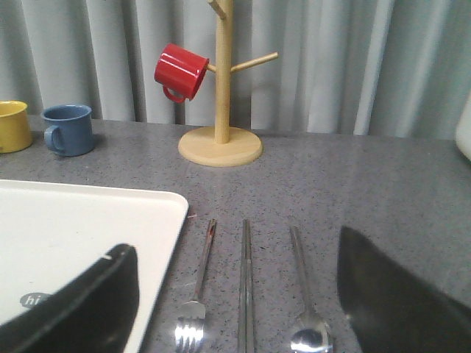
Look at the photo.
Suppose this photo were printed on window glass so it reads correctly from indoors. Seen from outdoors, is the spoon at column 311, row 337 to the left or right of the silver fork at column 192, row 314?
Left

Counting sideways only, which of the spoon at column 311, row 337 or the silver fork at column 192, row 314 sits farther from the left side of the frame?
The spoon

